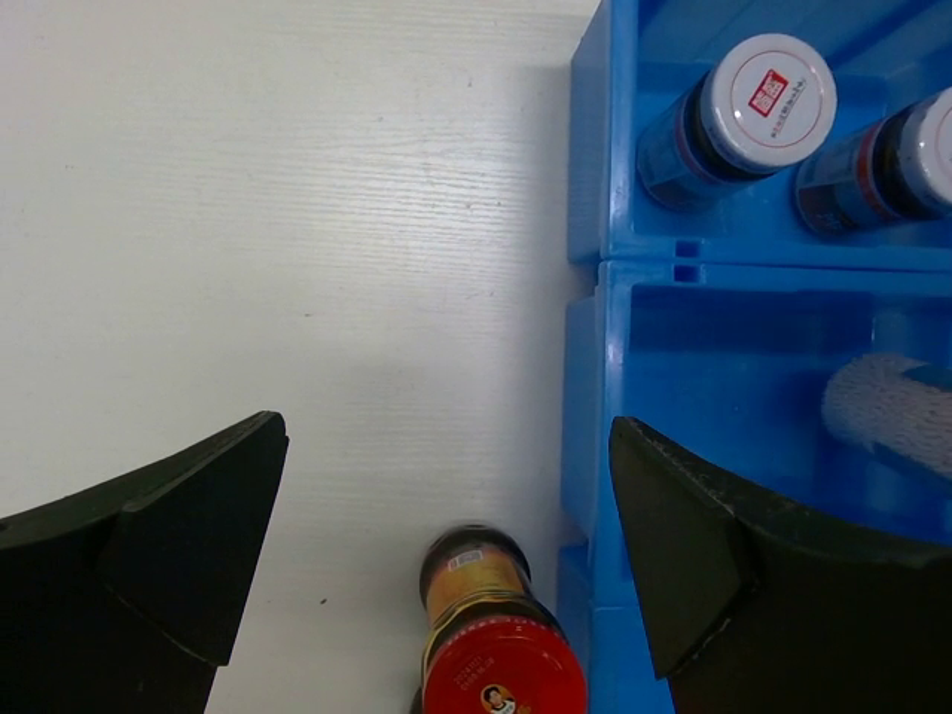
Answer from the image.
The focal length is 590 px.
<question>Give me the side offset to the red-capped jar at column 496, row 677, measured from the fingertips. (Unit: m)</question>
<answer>That's 0.018 meters to the right.</answer>
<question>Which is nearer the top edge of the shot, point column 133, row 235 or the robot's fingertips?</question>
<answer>Point column 133, row 235 is nearer the top of the shot than the robot's fingertips.</answer>
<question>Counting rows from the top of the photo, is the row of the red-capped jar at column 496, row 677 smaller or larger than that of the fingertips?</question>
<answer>The row number is larger for the red-capped jar at column 496, row 677.</answer>
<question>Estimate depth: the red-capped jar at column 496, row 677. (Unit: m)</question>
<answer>Close to 0.227 meters.</answer>
